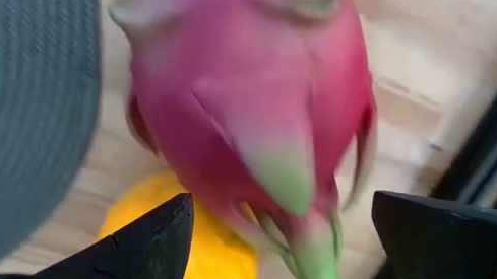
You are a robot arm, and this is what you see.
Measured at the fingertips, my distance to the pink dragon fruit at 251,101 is 3.6 centimetres.
